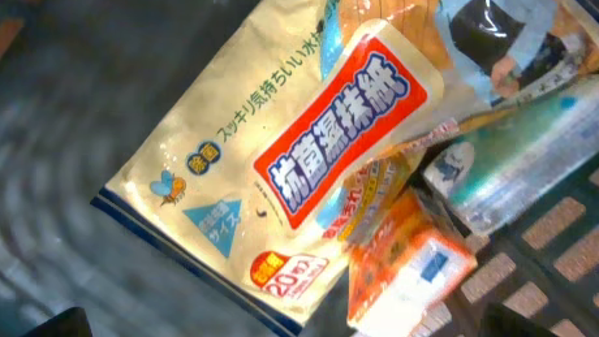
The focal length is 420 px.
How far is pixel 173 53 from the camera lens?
21.4 cm

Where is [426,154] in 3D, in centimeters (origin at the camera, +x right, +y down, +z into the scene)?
(5.9, -0.7, 20.0)

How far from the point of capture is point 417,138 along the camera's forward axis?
17.4cm

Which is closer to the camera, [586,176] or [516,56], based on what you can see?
[516,56]

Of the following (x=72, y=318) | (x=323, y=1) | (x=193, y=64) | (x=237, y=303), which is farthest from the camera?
(x=237, y=303)

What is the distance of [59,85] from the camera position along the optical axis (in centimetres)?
21.9

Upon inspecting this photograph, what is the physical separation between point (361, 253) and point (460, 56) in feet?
0.324

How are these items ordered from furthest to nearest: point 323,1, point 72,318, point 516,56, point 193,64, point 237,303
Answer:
point 237,303
point 193,64
point 323,1
point 516,56
point 72,318

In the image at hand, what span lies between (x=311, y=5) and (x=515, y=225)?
0.455 ft

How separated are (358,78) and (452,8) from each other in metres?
0.044

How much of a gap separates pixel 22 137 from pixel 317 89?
0.166 metres

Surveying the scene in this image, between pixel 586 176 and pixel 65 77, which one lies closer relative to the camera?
pixel 586 176

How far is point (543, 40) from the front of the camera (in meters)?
0.159

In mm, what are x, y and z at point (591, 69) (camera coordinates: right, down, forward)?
(114, -39, 168)

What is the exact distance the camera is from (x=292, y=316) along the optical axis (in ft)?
0.758

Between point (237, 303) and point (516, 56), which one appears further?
point (237, 303)

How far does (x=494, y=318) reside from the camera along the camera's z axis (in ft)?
0.291

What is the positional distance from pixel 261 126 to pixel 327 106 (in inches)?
1.36

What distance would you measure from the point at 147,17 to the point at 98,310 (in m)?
0.179

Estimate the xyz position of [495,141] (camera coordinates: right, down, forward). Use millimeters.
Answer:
(82, -11, 179)

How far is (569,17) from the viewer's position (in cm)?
15.9

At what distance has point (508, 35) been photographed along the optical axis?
0.159 meters

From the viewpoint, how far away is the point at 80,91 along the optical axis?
22.1 centimetres
